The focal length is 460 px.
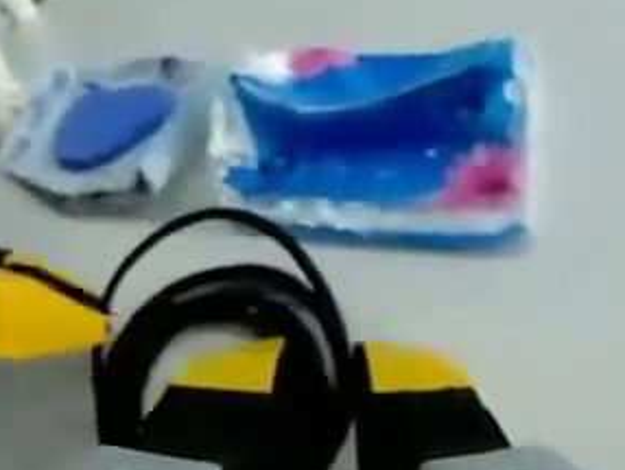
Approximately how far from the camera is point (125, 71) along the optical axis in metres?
0.320

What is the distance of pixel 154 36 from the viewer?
1.208 feet

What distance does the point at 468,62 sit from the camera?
0.518 feet

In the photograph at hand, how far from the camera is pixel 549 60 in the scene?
197 millimetres

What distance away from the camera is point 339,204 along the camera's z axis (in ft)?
0.613

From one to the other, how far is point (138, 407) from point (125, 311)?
49mm

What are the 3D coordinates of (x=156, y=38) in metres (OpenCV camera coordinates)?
(-0.140, -0.169, 0.364)

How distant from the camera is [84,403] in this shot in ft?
0.578

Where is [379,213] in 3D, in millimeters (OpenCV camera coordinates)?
(26, -8, 179)

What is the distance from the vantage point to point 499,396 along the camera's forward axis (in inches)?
5.14

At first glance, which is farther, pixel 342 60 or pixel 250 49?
pixel 250 49

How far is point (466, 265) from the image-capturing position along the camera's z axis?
159 millimetres

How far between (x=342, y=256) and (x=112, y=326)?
10.9 cm

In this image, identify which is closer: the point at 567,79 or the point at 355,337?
the point at 355,337

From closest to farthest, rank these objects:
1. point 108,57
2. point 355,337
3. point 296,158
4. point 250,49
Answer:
point 355,337, point 296,158, point 250,49, point 108,57

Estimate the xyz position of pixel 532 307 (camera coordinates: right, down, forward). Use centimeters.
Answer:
(7.2, 2.7, 14.2)

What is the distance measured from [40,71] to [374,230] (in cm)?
46.5

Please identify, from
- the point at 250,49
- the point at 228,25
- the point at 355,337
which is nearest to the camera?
the point at 355,337

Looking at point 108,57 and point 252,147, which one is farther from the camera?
point 108,57

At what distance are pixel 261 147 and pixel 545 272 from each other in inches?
5.25

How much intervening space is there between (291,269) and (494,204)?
0.268ft

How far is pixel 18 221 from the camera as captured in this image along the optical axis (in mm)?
273

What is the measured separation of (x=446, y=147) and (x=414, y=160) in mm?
15
